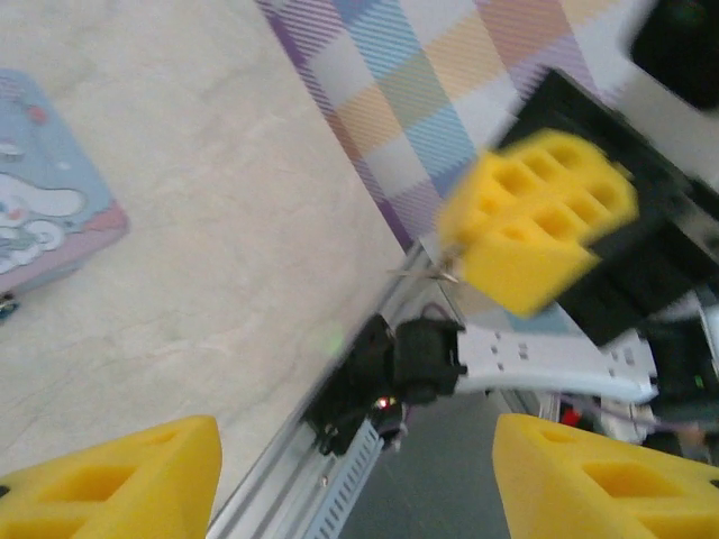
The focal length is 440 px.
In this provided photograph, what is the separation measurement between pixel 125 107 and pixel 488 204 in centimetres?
41.9

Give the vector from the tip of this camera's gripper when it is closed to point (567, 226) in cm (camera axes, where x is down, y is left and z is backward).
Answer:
(-4.9, -6.5, -4.1)

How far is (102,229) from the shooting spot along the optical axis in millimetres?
302

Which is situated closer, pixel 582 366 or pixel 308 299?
pixel 582 366

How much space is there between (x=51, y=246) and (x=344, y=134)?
55.5 centimetres

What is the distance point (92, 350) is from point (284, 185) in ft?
1.009

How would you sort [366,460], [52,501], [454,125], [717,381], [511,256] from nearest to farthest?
[52,501], [511,256], [717,381], [366,460], [454,125]

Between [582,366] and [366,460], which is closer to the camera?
[582,366]

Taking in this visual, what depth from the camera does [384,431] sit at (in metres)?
0.570

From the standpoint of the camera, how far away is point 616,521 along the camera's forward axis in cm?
5.4

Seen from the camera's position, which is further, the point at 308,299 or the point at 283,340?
the point at 308,299

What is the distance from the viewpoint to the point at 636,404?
1.459 feet

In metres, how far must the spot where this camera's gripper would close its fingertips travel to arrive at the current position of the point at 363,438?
0.476

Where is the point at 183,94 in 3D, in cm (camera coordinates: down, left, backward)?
(-19.6, 18.9, -48.8)

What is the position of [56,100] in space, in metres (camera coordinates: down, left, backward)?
(-0.149, 0.258, -0.380)

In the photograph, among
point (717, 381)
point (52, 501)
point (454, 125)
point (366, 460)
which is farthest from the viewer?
point (454, 125)

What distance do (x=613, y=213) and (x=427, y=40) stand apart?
58.4 centimetres

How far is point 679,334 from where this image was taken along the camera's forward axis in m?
0.442

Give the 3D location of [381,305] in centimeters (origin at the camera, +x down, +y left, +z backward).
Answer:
(5.1, -4.1, -64.7)

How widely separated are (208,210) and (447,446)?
0.486 metres

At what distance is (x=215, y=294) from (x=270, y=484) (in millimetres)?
192

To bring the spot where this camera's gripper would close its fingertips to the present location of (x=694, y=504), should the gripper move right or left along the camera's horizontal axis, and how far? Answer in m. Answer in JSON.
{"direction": "right", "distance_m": 0.044}

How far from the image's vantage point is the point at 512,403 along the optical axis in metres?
0.865

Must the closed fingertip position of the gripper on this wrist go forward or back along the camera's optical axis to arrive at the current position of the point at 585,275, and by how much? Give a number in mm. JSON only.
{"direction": "forward", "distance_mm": 42}

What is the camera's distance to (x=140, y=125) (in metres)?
0.436

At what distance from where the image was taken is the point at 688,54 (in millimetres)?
143

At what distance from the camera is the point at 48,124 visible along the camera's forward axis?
0.295 metres
